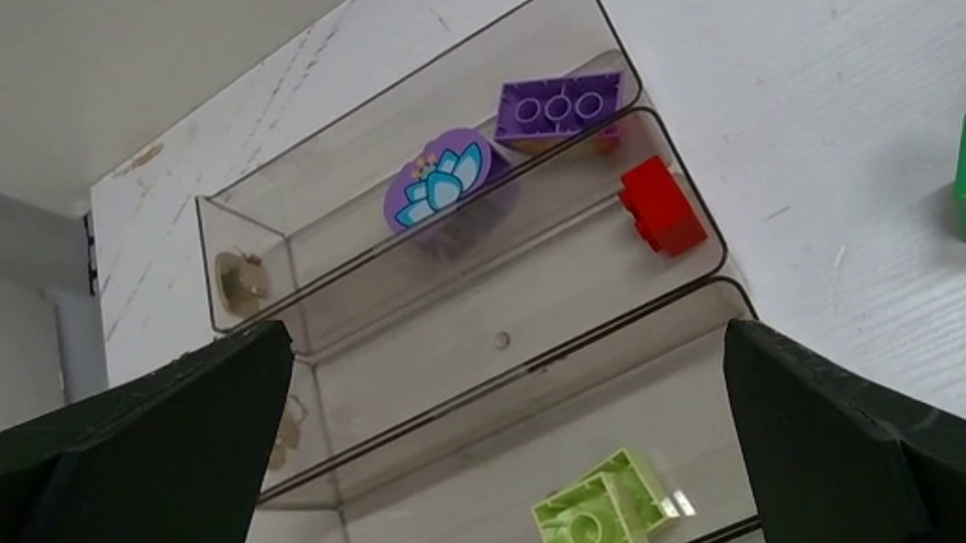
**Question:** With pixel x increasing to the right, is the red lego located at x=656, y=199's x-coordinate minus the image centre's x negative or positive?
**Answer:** positive

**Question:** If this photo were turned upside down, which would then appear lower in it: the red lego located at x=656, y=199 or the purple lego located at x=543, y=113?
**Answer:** the purple lego

